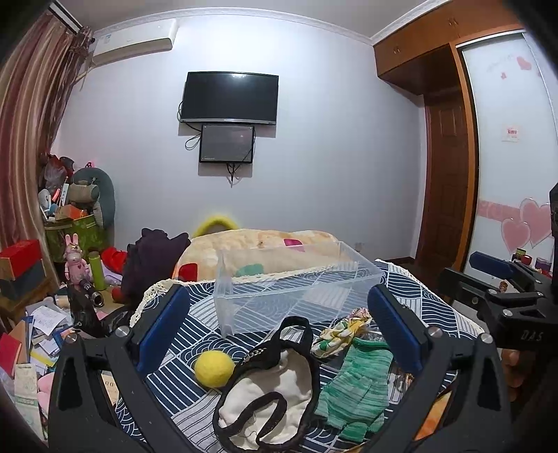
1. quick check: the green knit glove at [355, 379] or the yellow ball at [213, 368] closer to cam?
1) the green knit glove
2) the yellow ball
1) the green knit glove
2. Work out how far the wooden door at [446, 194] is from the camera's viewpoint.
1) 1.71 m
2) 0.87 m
1) 1.71 m
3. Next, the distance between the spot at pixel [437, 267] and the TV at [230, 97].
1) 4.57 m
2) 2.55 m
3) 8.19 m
2) 2.55 m
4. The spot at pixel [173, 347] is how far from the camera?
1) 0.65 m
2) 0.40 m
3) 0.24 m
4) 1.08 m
3) 0.24 m
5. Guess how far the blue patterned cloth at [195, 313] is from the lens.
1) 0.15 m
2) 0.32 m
2) 0.32 m
